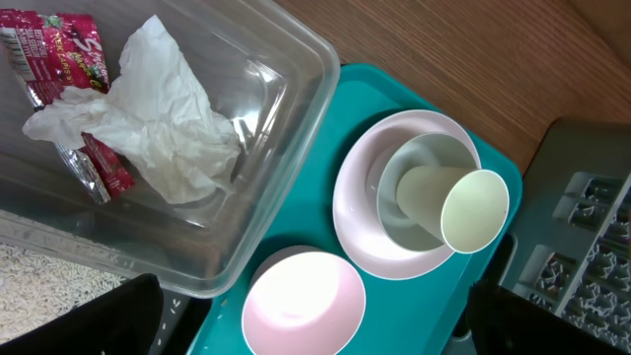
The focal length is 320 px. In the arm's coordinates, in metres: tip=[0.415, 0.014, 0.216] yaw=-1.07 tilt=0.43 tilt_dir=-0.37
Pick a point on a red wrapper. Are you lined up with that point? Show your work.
Red wrapper: at (51, 42)
Where the gripper would land: (237, 173)
Offset right in the image ≈ -0.124 m
Offset up in the image ≈ 0.102 m
Image right, in the arm's axes = (cos(yaw), sin(yaw)) = (cos(-1.07), sin(-1.07)) = (0.480, -0.877)
Image up, in the arm's axes = (-sin(yaw), cos(yaw)) = (0.877, 0.480)
Move = offset right × image right + offset up × image up = -0.124 × (0.480, -0.877) + 0.102 × (0.877, 0.480) = (0.030, 0.158) m
Target = tip + move = (0.415, 0.014) + (0.030, 0.158) = (0.445, 0.172) m
Length of the move = √(0.030² + 0.158²) = 0.161 m
Lined up (within 0.02 m)? 0.161 ≥ 0.02, so no
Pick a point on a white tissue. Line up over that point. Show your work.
White tissue: at (154, 119)
Where the gripper would land: (237, 173)
Offset right in the image ≈ -0.063 m
Offset up in the image ≈ 0.049 m
Image right, in the arm's axes = (cos(yaw), sin(yaw)) = (cos(-1.07), sin(-1.07)) = (0.480, -0.877)
Image up, in the arm's axes = (-sin(yaw), cos(yaw)) = (0.877, 0.480)
Move = offset right × image right + offset up × image up = -0.063 × (0.480, -0.877) + 0.049 × (0.877, 0.480) = (0.013, 0.079) m
Target = tip + move = (0.415, 0.014) + (0.013, 0.079) = (0.428, 0.093) m
Length of the move = √(0.013² + 0.079²) = 0.080 m
Lined up before moving (within 0.02 m)? 0.080 ≥ 0.02, so no
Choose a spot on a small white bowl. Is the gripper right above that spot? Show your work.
Small white bowl: at (306, 300)
Where the gripper would land: (237, 173)
Offset right in the image ≈ 0.066 m
Offset up in the image ≈ -0.138 m
Image right, in the arm's axes = (cos(yaw), sin(yaw)) = (cos(-1.07), sin(-1.07)) = (0.480, -0.877)
Image up, in the arm's axes = (-sin(yaw), cos(yaw)) = (0.877, 0.480)
Move = offset right × image right + offset up × image up = 0.066 × (0.480, -0.877) + (-0.138) × (0.877, 0.480) = (-0.089, -0.124) m
Target = tip + move = (0.415, 0.014) + (-0.089, -0.124) = (0.326, -0.110) m
Length of the move = √((-0.089)² + (-0.124)²) = 0.153 m
Lined up (within 0.02 m)? 0.153 ≥ 0.02, so no
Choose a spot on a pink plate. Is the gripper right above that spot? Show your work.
Pink plate: at (390, 262)
Where the gripper would land: (237, 173)
Offset right in the image ≈ 0.166 m
Offset up in the image ≈ -0.110 m
Image right, in the arm's axes = (cos(yaw), sin(yaw)) = (cos(-1.07), sin(-1.07)) = (0.480, -0.877)
Image up, in the arm's axes = (-sin(yaw), cos(yaw)) = (0.877, 0.480)
Move = offset right × image right + offset up × image up = 0.166 × (0.480, -0.877) + (-0.110) × (0.877, 0.480) = (-0.017, -0.198) m
Target = tip + move = (0.415, 0.014) + (-0.017, -0.198) = (0.398, -0.184) m
Length of the move = √((-0.017)² + (-0.198)²) = 0.199 m
Lined up (within 0.02 m)? 0.199 ≥ 0.02, so no
